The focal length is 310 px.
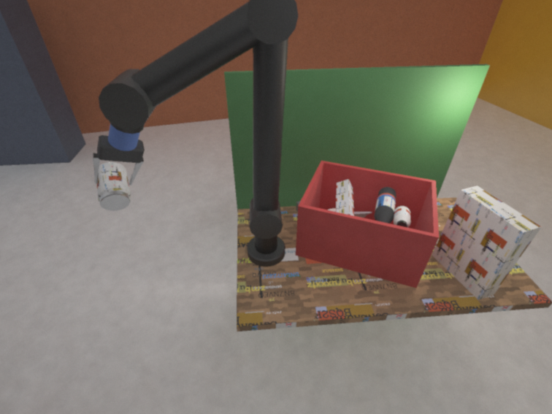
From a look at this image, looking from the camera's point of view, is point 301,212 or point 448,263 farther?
point 448,263

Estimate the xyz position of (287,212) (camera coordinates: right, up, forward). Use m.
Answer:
(0.046, -0.021, 1.288)

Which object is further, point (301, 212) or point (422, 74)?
point (422, 74)

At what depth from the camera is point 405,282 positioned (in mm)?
992

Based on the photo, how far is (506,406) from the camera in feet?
4.328

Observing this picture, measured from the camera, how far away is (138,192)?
2533mm

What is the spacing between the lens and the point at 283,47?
67.6 centimetres

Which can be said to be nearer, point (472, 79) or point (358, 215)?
point (358, 215)

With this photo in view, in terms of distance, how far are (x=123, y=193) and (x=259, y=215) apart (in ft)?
1.267

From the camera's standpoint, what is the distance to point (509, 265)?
34.48 inches

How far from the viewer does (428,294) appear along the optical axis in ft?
3.183

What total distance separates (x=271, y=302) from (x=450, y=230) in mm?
610

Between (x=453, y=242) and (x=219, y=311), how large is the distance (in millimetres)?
1183

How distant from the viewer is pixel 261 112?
75.3 cm

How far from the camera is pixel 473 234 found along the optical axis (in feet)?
3.020

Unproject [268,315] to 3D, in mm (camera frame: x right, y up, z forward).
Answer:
(-23, -318, 909)

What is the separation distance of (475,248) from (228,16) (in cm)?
90.2
